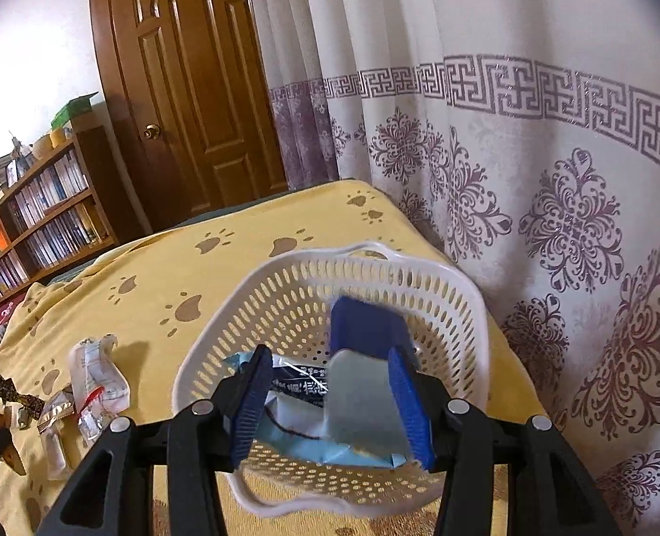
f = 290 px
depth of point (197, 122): 109.3 centimetres
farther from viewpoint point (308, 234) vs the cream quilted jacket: cream quilted jacket not visible
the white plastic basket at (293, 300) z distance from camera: 23.4 centimetres
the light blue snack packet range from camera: 13.9 centimetres
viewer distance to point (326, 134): 85.8 centimetres
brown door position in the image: (189, 88)
